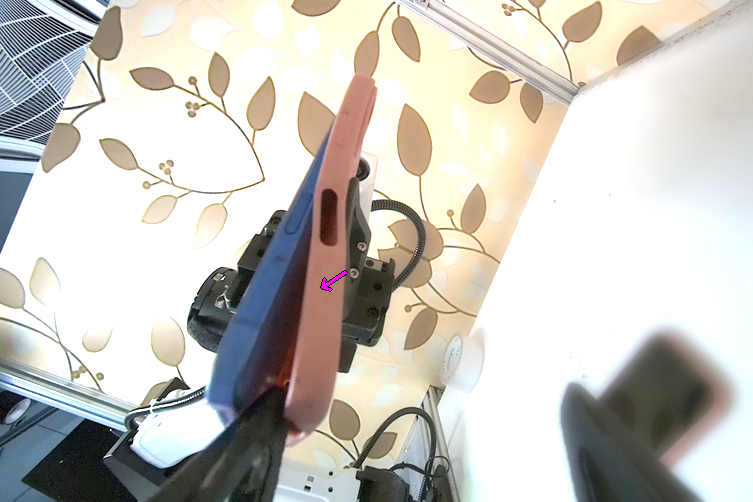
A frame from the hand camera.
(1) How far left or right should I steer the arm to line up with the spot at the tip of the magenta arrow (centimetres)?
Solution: left: 2.7 centimeters
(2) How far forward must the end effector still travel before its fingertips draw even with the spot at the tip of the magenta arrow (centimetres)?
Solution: 0.9 centimeters
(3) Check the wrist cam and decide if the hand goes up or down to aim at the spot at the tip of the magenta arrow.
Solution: up
